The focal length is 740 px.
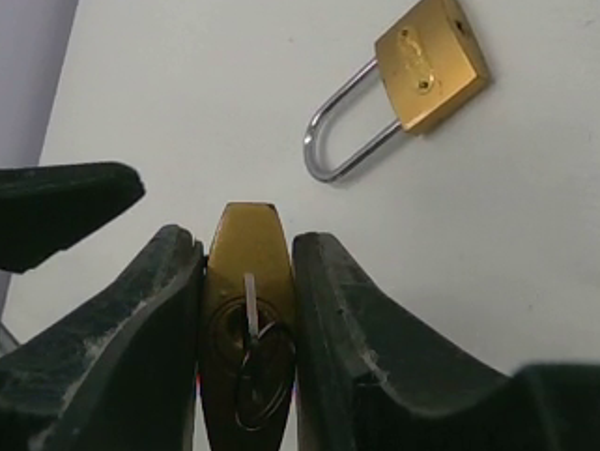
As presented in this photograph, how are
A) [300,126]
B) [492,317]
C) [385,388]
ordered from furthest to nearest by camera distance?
[300,126] → [492,317] → [385,388]

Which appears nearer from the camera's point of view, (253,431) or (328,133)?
(253,431)

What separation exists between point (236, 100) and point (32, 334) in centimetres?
36.3

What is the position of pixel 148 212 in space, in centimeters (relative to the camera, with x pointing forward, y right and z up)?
(55.2, -11.5, 1.0)

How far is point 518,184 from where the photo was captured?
30.1cm

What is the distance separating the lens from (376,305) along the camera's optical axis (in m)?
0.099

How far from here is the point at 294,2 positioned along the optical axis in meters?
0.444

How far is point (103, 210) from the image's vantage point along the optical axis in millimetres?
246

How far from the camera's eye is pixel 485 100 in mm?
320

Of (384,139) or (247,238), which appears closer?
(247,238)

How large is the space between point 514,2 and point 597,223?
105 mm

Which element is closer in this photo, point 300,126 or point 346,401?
point 346,401

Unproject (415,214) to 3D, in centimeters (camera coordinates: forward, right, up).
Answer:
(34.2, 5.3, 0.6)

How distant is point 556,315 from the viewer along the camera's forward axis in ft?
0.922

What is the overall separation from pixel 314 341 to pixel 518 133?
227 millimetres

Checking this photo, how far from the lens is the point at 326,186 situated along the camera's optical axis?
394mm

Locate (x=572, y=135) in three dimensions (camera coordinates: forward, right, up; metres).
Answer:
(0.284, 0.105, 0.035)

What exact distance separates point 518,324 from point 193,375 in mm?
193

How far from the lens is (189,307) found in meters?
0.119

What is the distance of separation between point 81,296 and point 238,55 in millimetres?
266

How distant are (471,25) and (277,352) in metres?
0.248

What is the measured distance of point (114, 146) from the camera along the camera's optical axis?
24.40 inches

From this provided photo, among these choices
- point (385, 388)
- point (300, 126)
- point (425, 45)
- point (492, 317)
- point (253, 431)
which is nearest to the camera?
point (385, 388)
